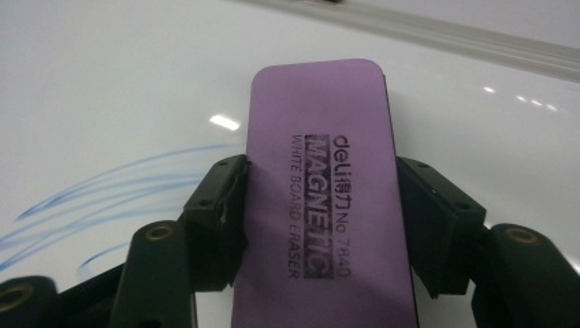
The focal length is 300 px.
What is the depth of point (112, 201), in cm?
13.4
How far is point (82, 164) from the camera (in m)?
0.144
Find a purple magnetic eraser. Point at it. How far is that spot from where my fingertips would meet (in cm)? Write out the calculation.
Where the fingertips would meet: pixel (313, 181), depth ≈ 11.2 cm
Purple magnetic eraser: pixel (323, 278), depth ≈ 7.6 cm
Ahead = object depth - fingertip depth = 7.6 - 11.2 = -3.6 cm
Right of the fingertips ≈ 0.0 cm
Down from the fingertips ≈ 2.3 cm
Total distance = √(ahead² + right² + down²) = √((-3.6)² + 0.0² + 2.3²) = 4.3 cm
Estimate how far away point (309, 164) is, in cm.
8.6
